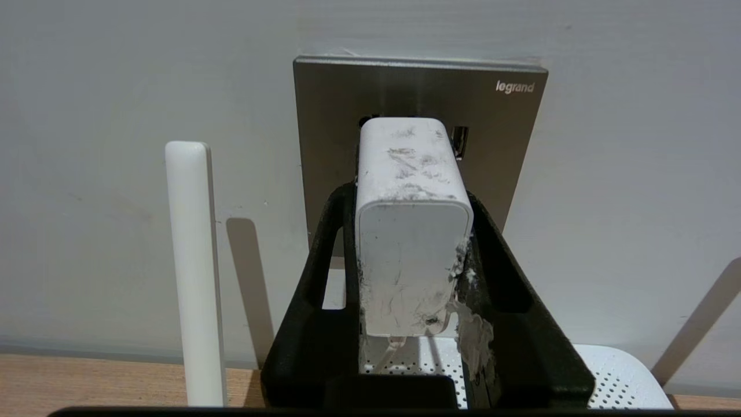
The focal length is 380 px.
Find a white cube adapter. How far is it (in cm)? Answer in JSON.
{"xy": [413, 204], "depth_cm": 9.2}
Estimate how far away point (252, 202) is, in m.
0.17
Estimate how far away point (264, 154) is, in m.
0.16
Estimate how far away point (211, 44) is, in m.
0.13
